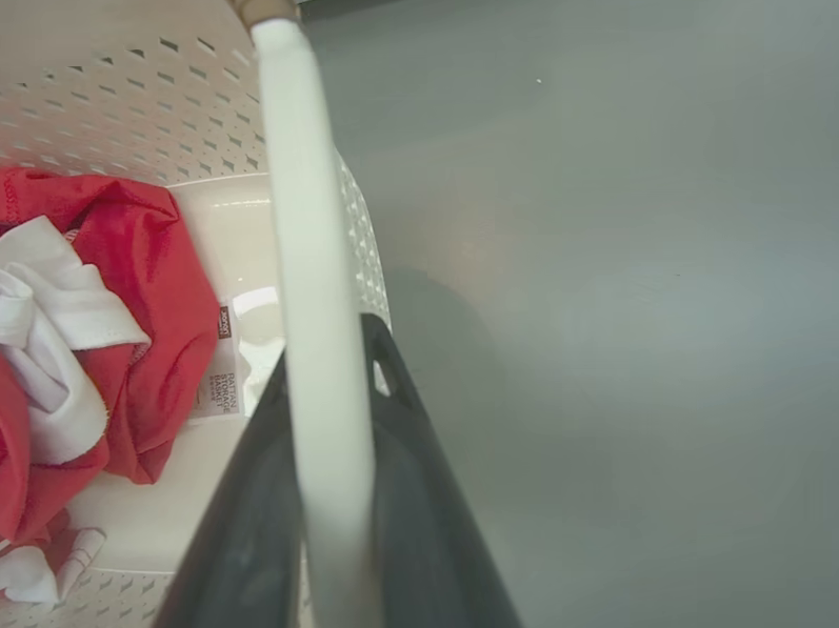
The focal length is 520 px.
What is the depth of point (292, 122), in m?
0.078
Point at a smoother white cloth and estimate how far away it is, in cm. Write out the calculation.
Pixel: (53, 315)
Edge pixels: (16, 228), (104, 429)
Size in pixels = sqrt((104 - 16)^2 + (429 - 228)^2) = 219 px
Real size: about 8.6 cm
Distance = focal length * real size / size in pixels = 520 * 8.6 / 219 = 20.4 cm
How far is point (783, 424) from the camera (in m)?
0.188
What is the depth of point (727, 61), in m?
0.200
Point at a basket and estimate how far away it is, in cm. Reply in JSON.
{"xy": [58, 36], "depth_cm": 15.7}
